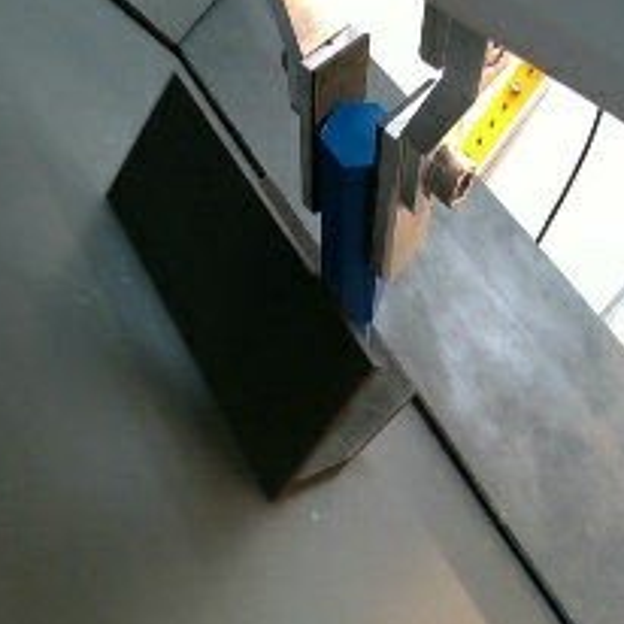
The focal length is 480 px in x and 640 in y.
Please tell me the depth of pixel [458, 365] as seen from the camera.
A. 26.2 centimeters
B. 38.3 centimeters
B.
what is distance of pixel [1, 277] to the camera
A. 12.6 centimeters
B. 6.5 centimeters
A.
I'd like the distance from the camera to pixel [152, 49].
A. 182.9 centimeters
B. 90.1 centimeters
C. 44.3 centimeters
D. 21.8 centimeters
C.
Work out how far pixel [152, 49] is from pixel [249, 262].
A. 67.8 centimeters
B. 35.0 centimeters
B.
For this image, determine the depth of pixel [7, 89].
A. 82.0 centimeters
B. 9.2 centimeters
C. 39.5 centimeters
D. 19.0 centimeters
D.
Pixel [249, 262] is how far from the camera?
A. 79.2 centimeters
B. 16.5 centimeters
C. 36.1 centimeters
B.
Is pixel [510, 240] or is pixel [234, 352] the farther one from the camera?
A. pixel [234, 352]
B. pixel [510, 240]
B.
